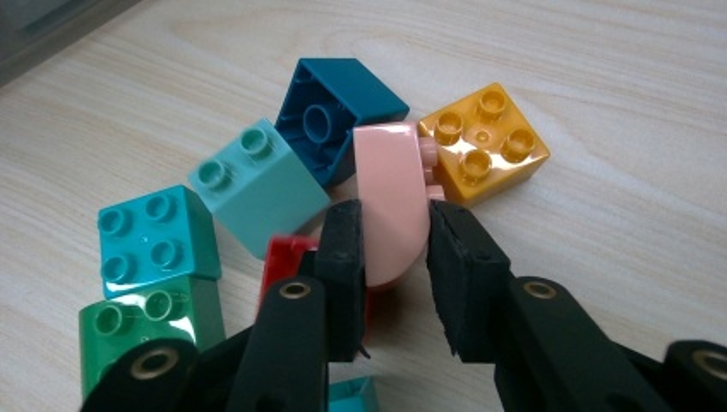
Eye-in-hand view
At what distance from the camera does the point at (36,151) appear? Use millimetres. 161 millimetres.
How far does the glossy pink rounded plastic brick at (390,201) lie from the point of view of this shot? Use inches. 3.7 inches.
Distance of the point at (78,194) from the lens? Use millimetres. 153 millimetres.
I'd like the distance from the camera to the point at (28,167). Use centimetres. 15.9 centimetres.
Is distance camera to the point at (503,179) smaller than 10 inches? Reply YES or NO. YES.
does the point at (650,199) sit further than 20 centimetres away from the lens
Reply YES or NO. NO.
